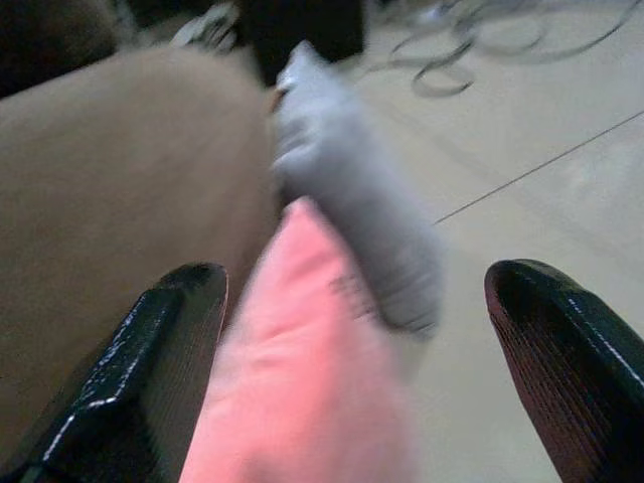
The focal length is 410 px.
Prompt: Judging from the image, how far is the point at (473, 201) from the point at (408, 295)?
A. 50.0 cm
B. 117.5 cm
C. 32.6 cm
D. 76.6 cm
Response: C

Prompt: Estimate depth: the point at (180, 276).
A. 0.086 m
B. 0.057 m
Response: A

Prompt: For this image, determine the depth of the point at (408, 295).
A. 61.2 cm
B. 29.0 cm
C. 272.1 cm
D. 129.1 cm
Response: A

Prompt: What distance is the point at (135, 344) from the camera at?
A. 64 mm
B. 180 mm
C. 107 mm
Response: A

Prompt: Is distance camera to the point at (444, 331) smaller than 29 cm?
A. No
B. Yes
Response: A

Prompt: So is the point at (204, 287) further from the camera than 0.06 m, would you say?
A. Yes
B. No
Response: A

